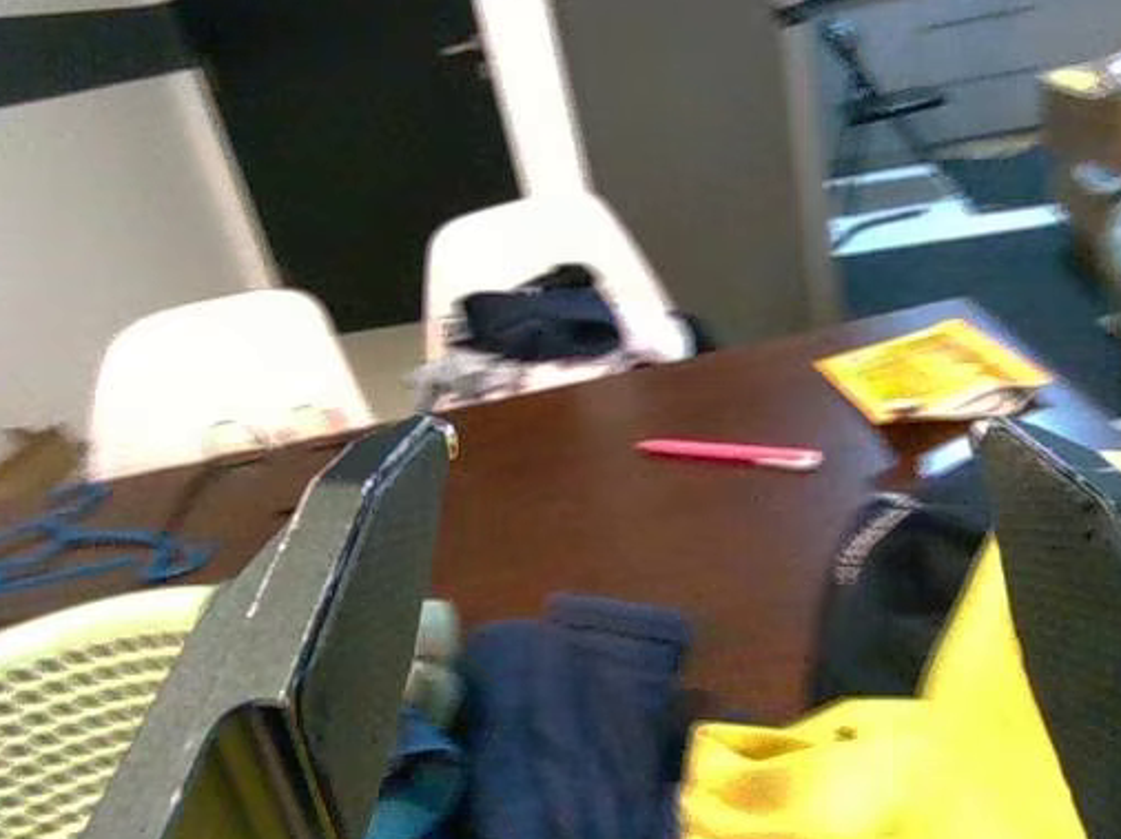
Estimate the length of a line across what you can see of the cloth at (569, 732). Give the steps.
Physical span ≈ 9.0 cm
Edge pixels: (461, 729), (674, 735)
Span in pixels = √((674 - 461)² + (735 - 729)²) = 213 px
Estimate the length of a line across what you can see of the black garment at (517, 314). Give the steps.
Physical span ≈ 18.3 cm
Edge pixels: (464, 318), (610, 309)
Span in pixels = √((610 - 464)² + (318 - 309)²) = 146 px
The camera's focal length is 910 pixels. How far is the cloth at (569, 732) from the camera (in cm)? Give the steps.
Depth = focal length · physical span / span in pixels = 910 · 9.0 / 213 = 38.5 cm
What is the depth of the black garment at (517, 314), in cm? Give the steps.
Depth = focal length · physical span / span in pixels = 910 · 18.3 / 146 = 114.1 cm
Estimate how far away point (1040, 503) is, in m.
0.096
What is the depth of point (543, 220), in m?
1.302
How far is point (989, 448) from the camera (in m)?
0.110
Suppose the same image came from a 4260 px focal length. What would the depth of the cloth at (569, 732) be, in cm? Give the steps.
Depth = focal length · physical span / span in pixels = 4260 · 9.0 / 213 = 180.0 cm
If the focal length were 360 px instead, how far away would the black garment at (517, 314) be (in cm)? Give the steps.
Depth = focal length · physical span / span in pixels = 360 · 18.3 / 146 = 45.1 cm
